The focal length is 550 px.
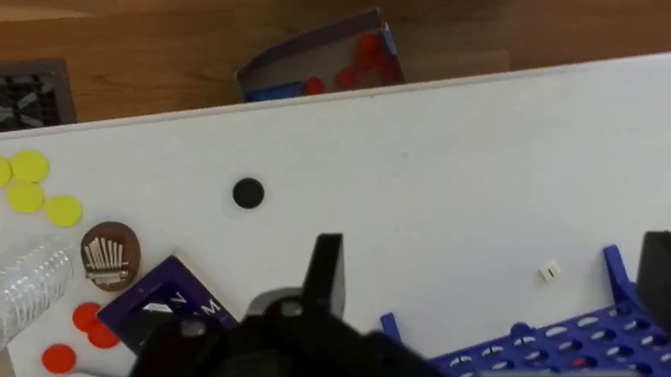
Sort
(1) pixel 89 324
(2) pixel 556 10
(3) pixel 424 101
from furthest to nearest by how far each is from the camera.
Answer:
(2) pixel 556 10, (1) pixel 89 324, (3) pixel 424 101

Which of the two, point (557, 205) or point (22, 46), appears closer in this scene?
point (557, 205)

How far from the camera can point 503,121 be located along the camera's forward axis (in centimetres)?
56.8

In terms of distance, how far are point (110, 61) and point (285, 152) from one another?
30.27 inches

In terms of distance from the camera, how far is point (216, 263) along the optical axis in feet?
1.975

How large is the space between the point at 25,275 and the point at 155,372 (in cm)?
46.6

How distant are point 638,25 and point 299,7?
736 mm

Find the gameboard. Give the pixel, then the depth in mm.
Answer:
(543, 357), 506 mm

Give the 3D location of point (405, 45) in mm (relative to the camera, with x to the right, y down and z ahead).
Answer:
(150, -306, 1166)

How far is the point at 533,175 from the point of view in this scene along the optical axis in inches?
22.81

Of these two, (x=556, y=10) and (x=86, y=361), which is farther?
(x=556, y=10)

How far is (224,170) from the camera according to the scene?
58.1 cm

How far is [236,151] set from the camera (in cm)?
57.6

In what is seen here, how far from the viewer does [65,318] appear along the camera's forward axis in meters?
0.613

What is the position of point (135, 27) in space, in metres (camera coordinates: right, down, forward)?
(-0.403, -0.329, 1.170)

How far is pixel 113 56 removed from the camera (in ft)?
3.887

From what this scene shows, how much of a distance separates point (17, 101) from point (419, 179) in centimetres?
98.6

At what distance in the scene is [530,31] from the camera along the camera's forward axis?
115.4 centimetres
